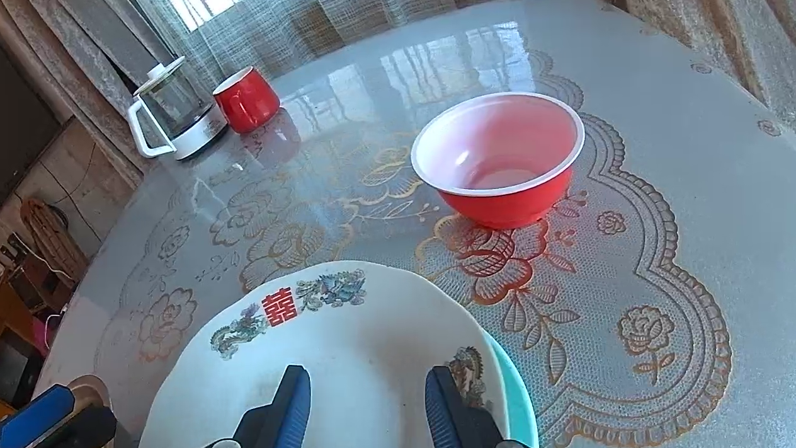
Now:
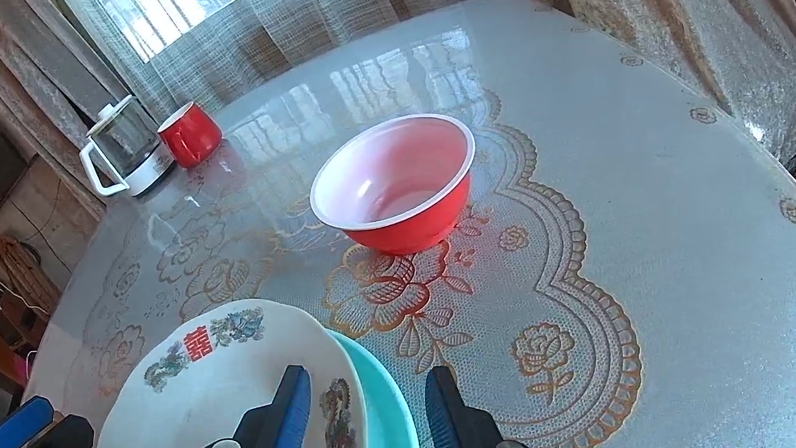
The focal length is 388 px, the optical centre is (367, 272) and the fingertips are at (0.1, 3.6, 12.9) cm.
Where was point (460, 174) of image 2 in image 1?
[575, 151]
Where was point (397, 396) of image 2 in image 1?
[512, 369]
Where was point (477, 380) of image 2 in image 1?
[586, 358]
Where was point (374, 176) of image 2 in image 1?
[471, 147]
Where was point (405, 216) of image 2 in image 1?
[515, 189]
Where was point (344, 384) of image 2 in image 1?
[475, 353]
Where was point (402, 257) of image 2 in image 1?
[499, 232]
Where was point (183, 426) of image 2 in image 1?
[253, 398]
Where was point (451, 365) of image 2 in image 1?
[560, 342]
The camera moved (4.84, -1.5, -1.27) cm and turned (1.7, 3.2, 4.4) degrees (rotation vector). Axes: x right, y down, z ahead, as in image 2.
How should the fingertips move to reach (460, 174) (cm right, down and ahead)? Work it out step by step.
In image 1: (575, 151)
Lens distortion: too large to triangulate
Depth by eye ≈ 20.9 cm
Right of the camera ≈ 5.3 cm
Down from the camera ≈ -5.5 cm
From the fingertips = (right, down, depth) - fingertips = (5.3, -5.5, 20.9) - (0.1, 3.6, 12.9) = (5.2, -9.1, 8.0) cm
Between the fingers? no
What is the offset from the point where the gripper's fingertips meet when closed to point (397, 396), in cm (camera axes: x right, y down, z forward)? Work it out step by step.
In image 1: (512, 369)
Lens distortion: too large to triangulate
Depth by eye ≈ 18.9 cm
Right of the camera ≈ 1.5 cm
Down from the camera ≈ 6.2 cm
From the fingertips = (right, down, depth) - fingertips = (1.5, 6.2, 18.9) - (0.1, 3.6, 12.9) = (1.4, 2.6, 6.0) cm
Between the fingers? no
